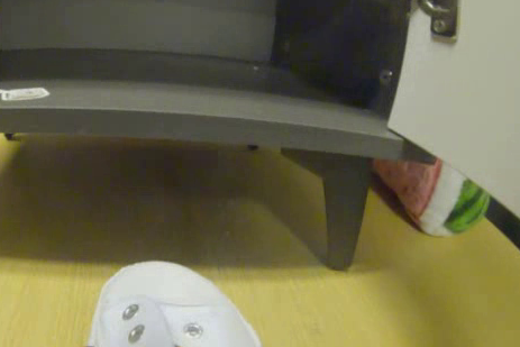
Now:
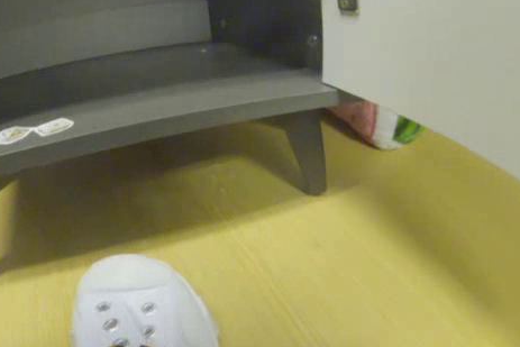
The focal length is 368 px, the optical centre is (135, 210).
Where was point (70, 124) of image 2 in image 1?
[44, 94]
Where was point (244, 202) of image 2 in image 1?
[245, 252]
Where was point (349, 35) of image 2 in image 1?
[437, 66]
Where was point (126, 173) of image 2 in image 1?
[122, 184]
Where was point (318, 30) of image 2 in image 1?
[397, 62]
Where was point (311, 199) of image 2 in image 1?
[328, 273]
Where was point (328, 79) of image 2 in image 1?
[394, 123]
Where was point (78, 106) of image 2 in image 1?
[76, 84]
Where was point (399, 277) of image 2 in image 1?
out of view
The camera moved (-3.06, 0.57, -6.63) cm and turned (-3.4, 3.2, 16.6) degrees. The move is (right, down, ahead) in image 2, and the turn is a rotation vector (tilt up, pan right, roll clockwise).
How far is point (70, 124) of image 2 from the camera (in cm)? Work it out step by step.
Same point in image 1: (44, 94)
Lens distortion: too large to triangulate
Depth ~ 24.5 cm
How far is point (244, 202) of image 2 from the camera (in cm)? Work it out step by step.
Same point in image 1: (245, 252)
Lens distortion: too large to triangulate
Depth ~ 33.4 cm
